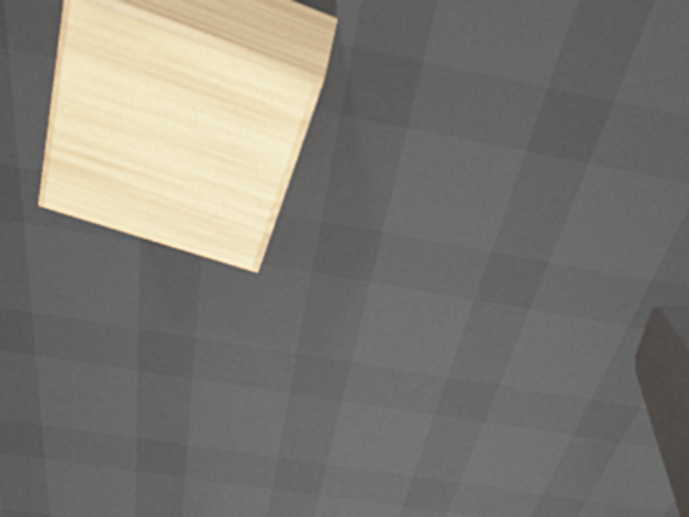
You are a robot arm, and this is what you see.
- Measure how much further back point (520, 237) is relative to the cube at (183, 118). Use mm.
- Around 57 millimetres.
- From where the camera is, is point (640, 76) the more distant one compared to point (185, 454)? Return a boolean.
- False
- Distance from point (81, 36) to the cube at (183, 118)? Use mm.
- Around 19 millimetres.
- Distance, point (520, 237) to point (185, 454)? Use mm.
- Around 127 millimetres.
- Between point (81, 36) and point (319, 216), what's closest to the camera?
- Point (81, 36).
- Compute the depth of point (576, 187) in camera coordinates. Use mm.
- Around 164 millimetres.
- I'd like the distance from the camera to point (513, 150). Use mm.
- Around 159 millimetres.
